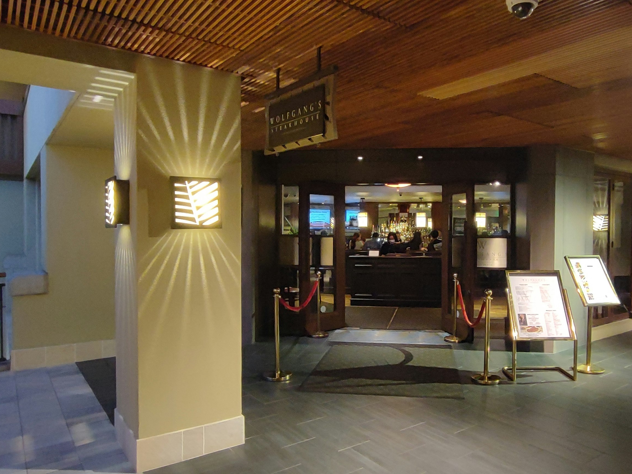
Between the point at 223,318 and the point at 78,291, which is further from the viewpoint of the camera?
the point at 78,291

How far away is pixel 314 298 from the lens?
6.84 metres

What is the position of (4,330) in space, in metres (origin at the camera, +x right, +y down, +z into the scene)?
(-4.49, 1.35, 7.25)

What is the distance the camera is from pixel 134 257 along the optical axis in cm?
311

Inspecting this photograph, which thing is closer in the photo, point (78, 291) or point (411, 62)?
point (411, 62)

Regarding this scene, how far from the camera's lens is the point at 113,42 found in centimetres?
286

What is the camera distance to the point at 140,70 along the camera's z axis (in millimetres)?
3044

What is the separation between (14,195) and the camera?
26.4ft

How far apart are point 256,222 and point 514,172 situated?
11.5ft

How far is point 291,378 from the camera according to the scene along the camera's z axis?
16.1ft

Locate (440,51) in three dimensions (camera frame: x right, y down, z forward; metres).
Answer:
(0.75, -1.10, 2.79)

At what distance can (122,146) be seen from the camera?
3.33m

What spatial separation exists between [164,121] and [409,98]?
1877 millimetres

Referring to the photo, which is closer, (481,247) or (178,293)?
(178,293)

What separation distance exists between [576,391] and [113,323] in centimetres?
526

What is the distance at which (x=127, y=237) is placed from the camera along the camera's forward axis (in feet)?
10.8

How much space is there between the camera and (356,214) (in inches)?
639

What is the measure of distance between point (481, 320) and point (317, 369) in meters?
2.62

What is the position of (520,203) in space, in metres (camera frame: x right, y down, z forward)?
(2.67, -0.44, 6.04)

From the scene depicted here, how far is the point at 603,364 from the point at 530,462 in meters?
2.93

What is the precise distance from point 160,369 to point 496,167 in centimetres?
489
